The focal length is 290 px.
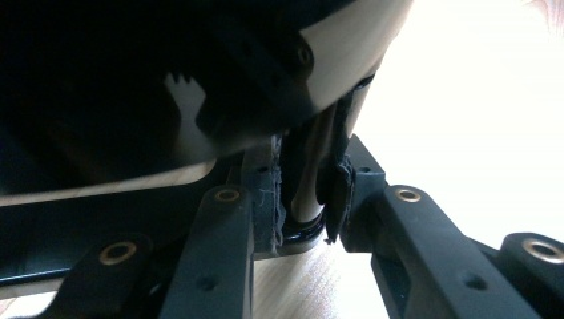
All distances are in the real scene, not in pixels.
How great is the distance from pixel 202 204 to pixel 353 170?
1.67 inches

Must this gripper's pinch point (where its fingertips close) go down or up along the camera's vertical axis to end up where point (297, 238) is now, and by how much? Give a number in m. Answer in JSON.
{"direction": "down", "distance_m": 0.026}

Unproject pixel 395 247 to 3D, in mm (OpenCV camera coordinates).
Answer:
(27, 21, 68)

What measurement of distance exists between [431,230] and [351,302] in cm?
7.0

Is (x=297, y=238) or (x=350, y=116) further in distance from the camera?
(x=297, y=238)

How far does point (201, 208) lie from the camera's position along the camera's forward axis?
0.073 m

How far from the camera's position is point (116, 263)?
0.057m

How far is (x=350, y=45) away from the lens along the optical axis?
51mm

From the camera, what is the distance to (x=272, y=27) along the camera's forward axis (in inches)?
1.72

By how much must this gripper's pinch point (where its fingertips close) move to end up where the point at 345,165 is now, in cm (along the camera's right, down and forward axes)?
(0.9, 0.0, -2.6)

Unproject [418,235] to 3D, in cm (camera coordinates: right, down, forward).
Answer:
(3.0, 1.7, 6.3)

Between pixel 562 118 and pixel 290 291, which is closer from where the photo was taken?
pixel 290 291

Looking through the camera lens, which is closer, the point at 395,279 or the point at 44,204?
the point at 395,279

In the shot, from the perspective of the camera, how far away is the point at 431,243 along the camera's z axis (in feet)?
0.201

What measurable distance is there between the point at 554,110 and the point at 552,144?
2.7cm

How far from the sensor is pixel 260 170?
83 millimetres

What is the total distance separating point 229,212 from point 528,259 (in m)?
0.066

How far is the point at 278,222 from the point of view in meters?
0.093

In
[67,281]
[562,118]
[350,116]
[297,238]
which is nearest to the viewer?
[67,281]

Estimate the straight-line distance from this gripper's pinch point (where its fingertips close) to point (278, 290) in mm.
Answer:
54

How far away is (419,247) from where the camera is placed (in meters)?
0.060

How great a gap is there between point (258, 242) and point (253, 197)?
0.050 ft

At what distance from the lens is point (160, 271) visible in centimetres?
6.0

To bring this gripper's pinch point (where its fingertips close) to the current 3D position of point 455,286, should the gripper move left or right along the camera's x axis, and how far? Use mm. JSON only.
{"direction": "right", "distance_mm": 21}

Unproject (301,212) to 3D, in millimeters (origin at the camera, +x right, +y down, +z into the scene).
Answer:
(6, 17, 96)

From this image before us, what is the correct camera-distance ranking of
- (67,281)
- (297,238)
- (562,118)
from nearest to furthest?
(67,281)
(297,238)
(562,118)
